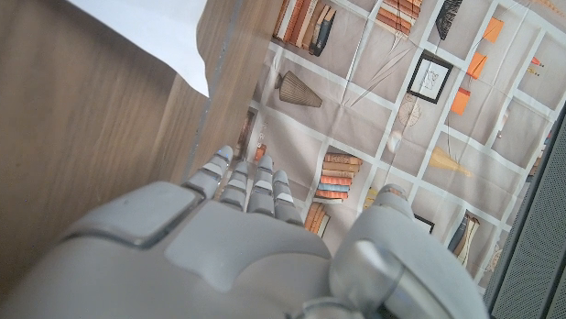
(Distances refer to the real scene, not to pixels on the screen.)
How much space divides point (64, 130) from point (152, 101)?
0.07 meters

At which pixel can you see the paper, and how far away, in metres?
(163, 30), 0.148 metres

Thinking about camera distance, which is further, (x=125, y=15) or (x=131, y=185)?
(x=131, y=185)

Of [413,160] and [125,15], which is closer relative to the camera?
[125,15]

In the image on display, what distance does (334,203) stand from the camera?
1.872ft

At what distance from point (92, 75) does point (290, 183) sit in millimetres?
487

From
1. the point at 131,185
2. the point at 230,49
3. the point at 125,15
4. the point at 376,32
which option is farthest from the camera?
the point at 376,32

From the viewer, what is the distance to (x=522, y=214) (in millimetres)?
1086

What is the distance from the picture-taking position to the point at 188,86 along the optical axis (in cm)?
21.9

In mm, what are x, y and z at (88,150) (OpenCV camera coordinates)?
(-118, -5, 129)

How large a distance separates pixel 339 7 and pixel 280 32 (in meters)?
0.17

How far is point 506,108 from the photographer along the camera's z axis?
56.9 centimetres

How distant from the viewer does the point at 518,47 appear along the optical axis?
55.5cm

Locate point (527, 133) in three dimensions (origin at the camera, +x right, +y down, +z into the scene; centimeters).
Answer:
(71.9, -7.0, 57.5)

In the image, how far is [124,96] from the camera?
0.14 metres

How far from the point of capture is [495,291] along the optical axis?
1080 millimetres

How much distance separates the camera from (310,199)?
0.57 m

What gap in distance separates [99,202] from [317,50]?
0.55m
